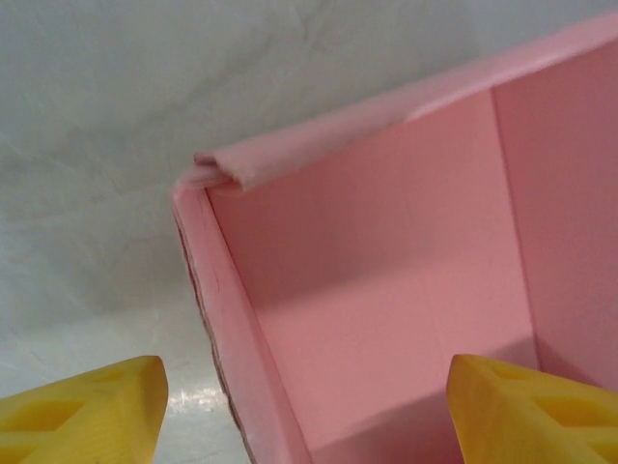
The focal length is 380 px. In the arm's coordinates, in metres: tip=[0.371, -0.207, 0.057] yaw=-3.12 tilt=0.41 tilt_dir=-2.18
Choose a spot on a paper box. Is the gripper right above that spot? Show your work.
Paper box: at (428, 222)
Spot straight below the gripper: (282, 332)
Offset right in the picture ≈ 0.050 m
Offset up in the picture ≈ 0.034 m
Picture right, in the arm's axes = (cos(yaw), sin(yaw)) = (cos(-3.12), sin(-3.12)) = (-1.000, -0.022)
Picture up, in the arm's axes = (-sin(yaw), cos(yaw)) = (0.022, -1.000)
Move = offset right · picture right + offset up · picture up = 0.050 · (-1.000, -0.022) + 0.034 · (0.022, -1.000) = (-0.049, -0.035) m
Goal = tip + move = (0.371, -0.207) + (-0.049, -0.035) = (0.322, -0.242) m
Distance to move = √((-0.049)² + (-0.035)²) = 0.060 m
Lined up (within 0.02 m)? 0.060 ≥ 0.02, so no
